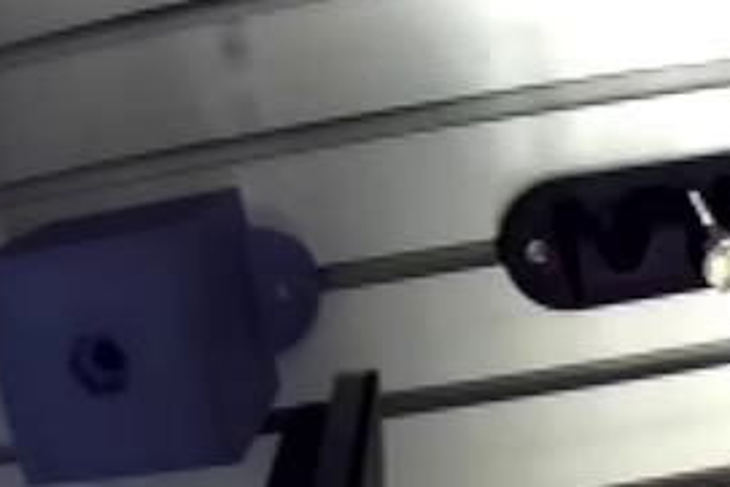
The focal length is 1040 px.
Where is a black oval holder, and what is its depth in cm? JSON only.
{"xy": [588, 248], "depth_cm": 34.3}
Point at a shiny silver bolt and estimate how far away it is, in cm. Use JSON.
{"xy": [717, 248], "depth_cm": 30.5}
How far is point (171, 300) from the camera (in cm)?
29.3
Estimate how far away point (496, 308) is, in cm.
36.4
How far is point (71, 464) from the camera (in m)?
0.30
